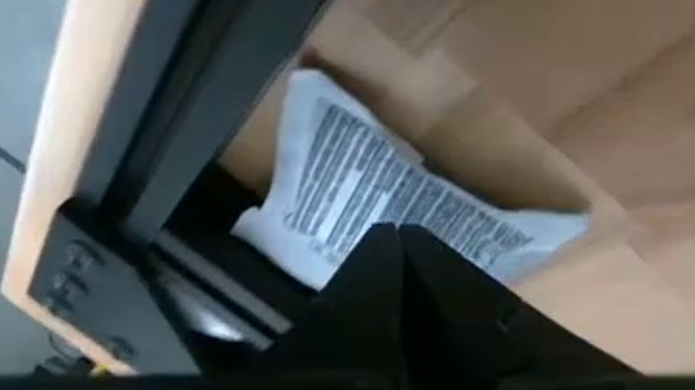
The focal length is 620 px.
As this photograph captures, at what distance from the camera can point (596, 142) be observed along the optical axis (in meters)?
0.091

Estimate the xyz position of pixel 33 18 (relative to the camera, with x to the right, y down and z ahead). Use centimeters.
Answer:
(-74.4, -41.9, 143.3)

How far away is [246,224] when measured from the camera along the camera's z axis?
0.129 meters

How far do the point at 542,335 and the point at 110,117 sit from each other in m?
0.079

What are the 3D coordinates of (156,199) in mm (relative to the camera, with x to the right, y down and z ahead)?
(-36, 1, 116)

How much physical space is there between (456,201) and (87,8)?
75 millimetres

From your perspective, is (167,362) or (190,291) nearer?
(190,291)

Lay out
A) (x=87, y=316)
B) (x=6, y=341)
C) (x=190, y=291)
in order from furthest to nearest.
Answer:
(x=6, y=341), (x=87, y=316), (x=190, y=291)

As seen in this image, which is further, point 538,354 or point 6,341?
point 6,341

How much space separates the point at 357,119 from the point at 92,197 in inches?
2.33

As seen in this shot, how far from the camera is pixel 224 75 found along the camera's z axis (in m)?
0.086

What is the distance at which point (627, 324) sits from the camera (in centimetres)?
11.6

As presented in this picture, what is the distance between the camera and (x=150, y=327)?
15.1 cm

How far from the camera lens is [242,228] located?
0.130 meters

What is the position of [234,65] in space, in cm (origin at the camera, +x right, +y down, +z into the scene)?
(-1.5, -1.8, 8.4)

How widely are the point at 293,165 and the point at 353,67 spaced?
0.91 inches

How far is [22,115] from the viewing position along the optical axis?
1.778 meters

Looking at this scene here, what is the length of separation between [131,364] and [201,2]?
0.426 feet

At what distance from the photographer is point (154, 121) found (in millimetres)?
102

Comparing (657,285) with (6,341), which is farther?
(6,341)

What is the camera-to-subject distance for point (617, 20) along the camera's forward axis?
0.076 metres

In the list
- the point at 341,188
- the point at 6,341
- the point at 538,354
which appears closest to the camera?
the point at 538,354

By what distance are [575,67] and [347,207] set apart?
4.8 centimetres
